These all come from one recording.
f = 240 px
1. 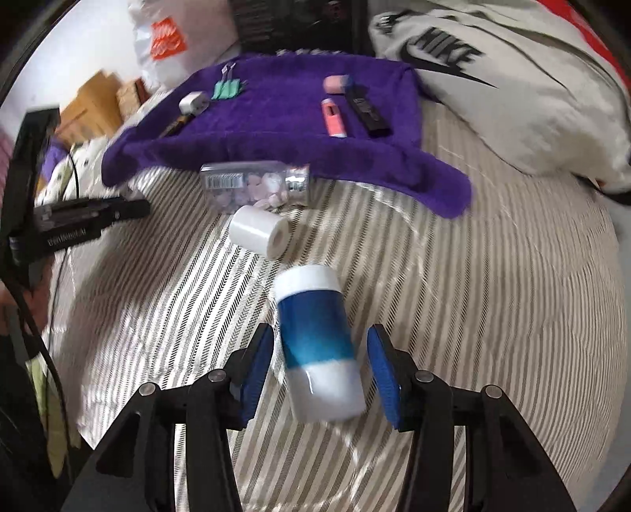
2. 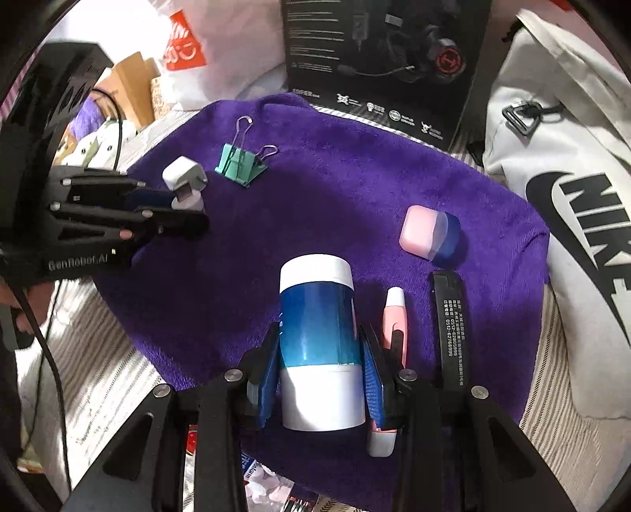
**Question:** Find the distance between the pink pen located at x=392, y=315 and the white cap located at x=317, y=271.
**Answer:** About 4.6 centimetres

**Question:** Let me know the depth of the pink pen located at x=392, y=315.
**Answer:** About 11.7 centimetres

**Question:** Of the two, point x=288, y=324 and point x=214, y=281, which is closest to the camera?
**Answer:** Point x=288, y=324

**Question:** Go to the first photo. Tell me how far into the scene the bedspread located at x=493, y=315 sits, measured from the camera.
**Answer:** About 13.3 centimetres

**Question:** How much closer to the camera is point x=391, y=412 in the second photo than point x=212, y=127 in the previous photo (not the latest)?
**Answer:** 16.3 centimetres

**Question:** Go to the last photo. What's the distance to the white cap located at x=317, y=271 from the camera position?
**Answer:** About 10.4 centimetres

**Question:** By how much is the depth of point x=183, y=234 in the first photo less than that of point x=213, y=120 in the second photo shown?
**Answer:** 2.8 centimetres

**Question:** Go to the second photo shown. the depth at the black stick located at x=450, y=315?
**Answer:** About 11.7 centimetres

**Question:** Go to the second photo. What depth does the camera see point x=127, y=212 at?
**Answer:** About 10.0 centimetres

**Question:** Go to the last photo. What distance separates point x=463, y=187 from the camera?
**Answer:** About 14.8 centimetres

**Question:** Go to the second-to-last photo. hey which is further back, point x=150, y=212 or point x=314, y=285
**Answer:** Point x=150, y=212

